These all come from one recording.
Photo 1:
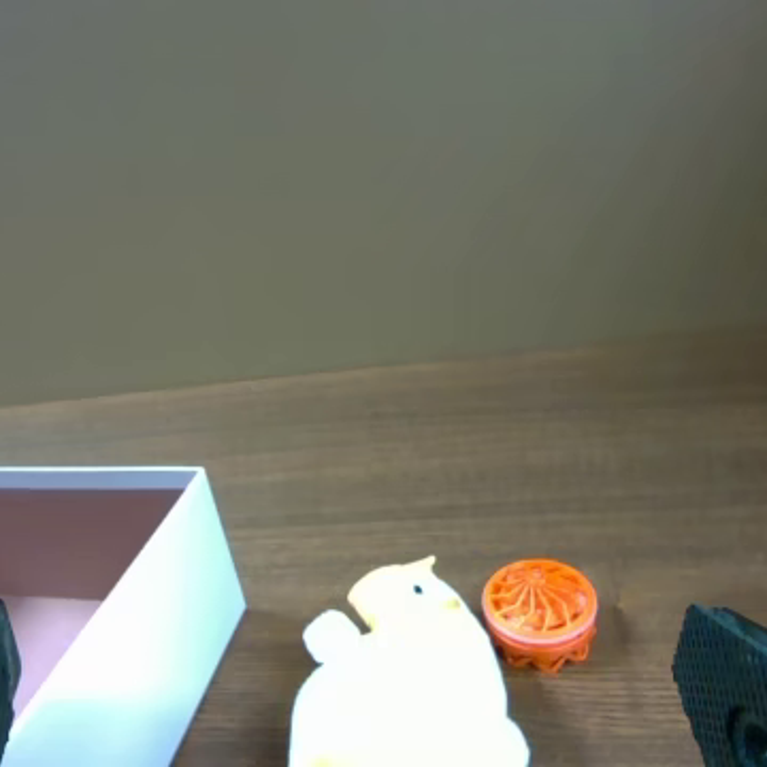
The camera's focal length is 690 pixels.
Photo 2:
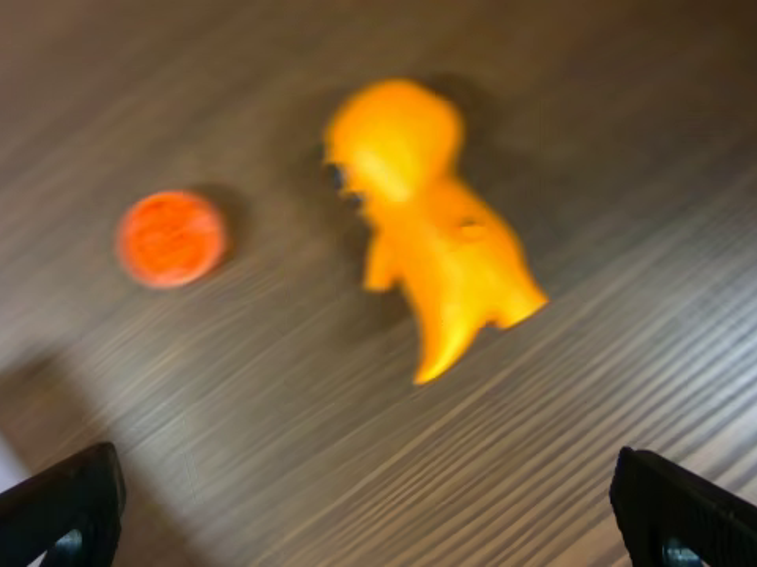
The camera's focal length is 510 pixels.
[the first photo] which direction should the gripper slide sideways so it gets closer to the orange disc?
right
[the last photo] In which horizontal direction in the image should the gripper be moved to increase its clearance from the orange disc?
right
